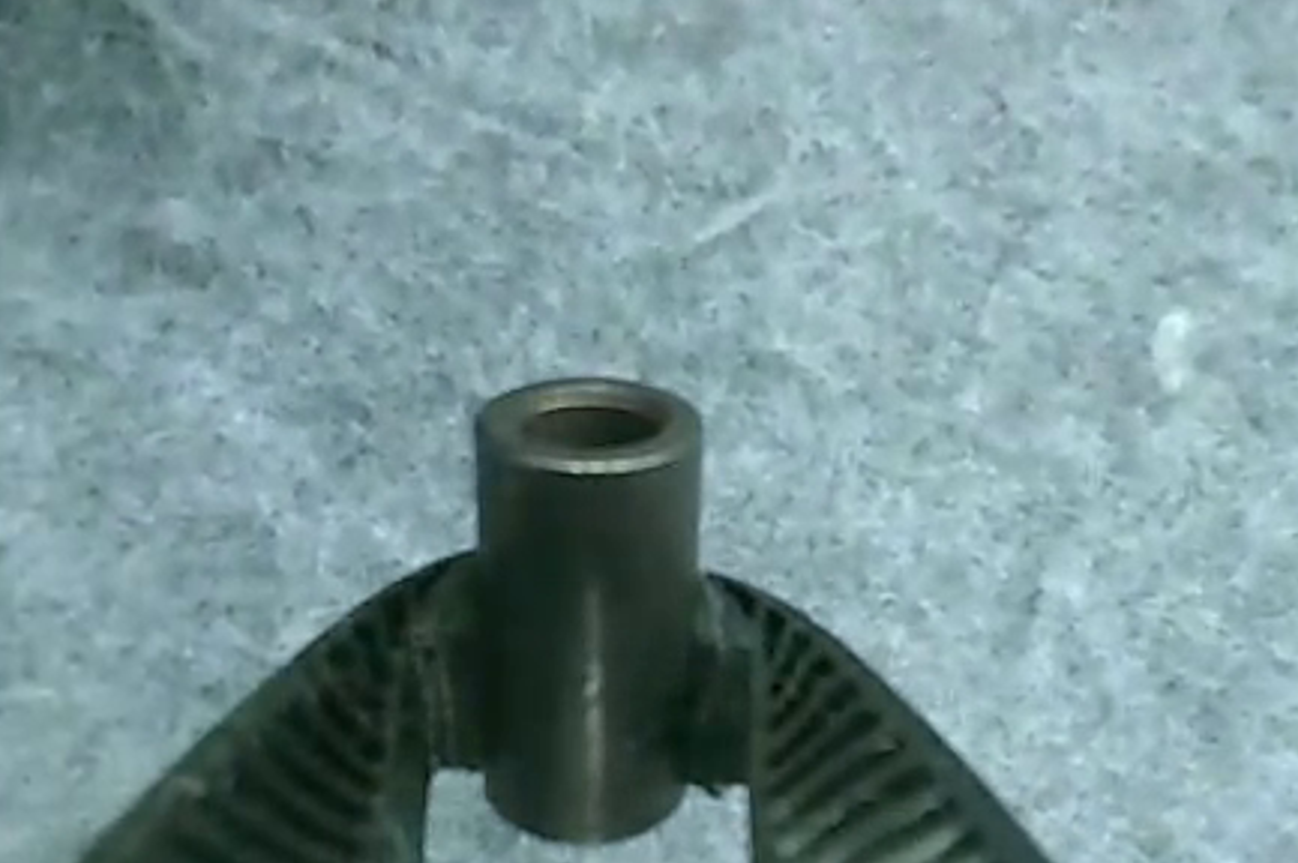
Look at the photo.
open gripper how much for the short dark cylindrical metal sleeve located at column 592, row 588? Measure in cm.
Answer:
1.8 cm.
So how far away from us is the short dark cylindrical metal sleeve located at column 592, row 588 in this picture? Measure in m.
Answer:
0.105 m.
